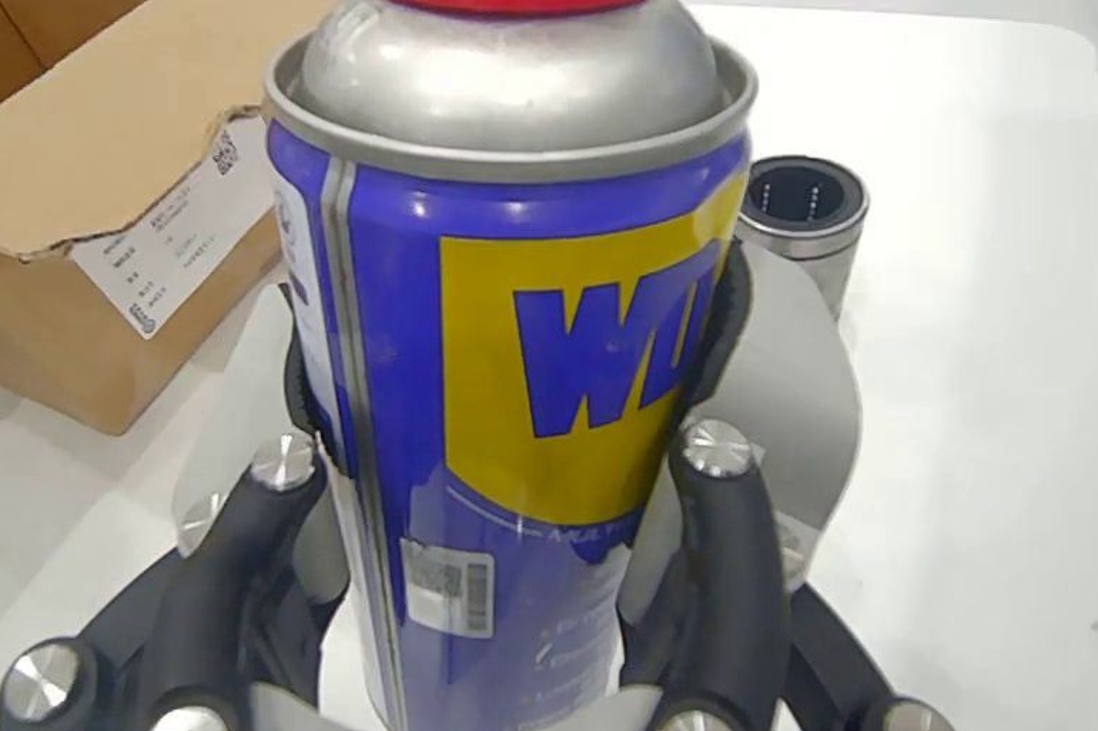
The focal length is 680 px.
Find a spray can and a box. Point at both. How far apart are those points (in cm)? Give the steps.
Spray can: pixel (506, 144), depth ≈ 6.9 cm
Box: pixel (13, 148), depth ≈ 22.9 cm
Gap across the image ≈ 16.4 cm
Depth gap = 22.9 - 6.9 = 16.0 cm
Distance = √(gap across the image² + depth gap²) = √(16.4² + 16.0²) = 22.9 cm
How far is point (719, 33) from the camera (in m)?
0.478
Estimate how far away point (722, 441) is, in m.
0.082
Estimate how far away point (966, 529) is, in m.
0.228
